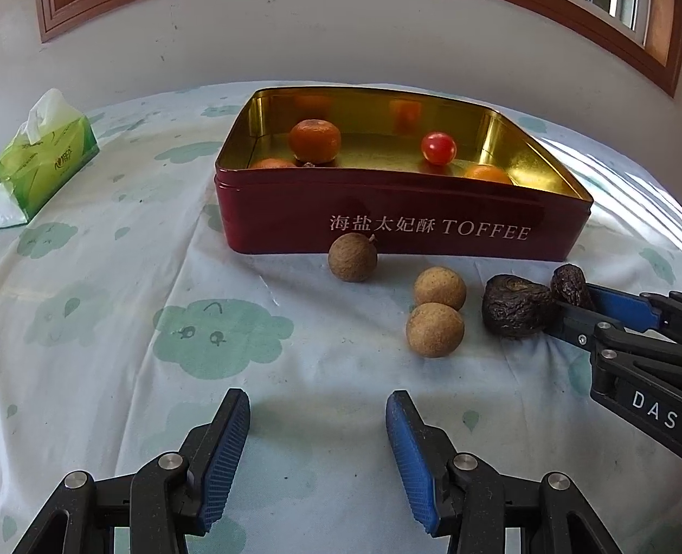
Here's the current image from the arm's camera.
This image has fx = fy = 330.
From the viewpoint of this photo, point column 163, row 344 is 5.4 inches away.
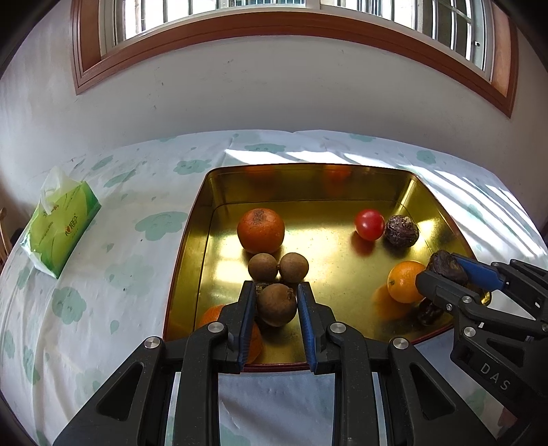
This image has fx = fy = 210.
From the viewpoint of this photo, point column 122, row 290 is 6.2 inches away.
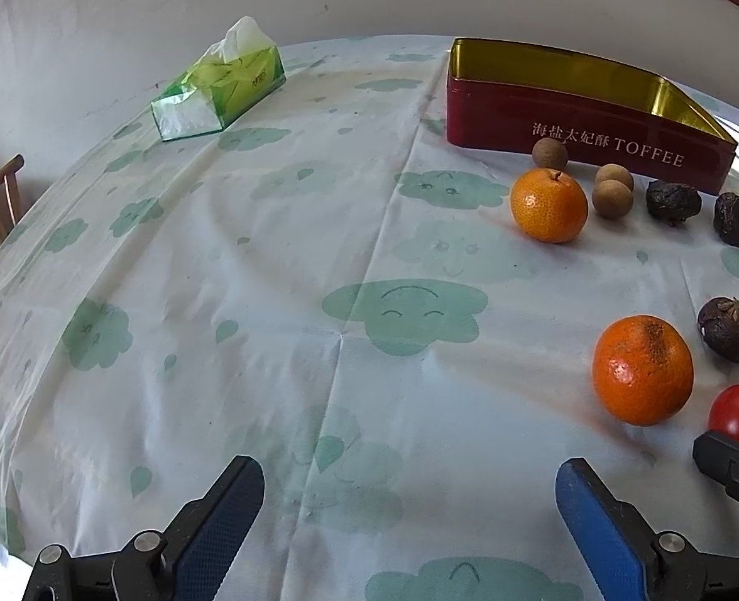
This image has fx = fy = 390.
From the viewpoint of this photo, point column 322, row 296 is 7.0 inches away.
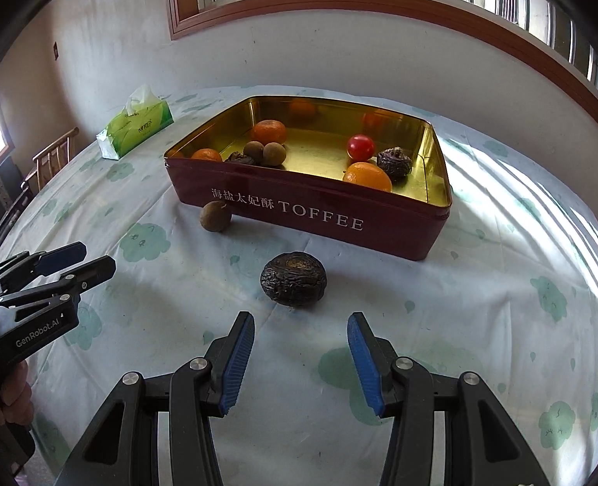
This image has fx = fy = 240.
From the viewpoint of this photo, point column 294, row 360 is 4.7 inches away.
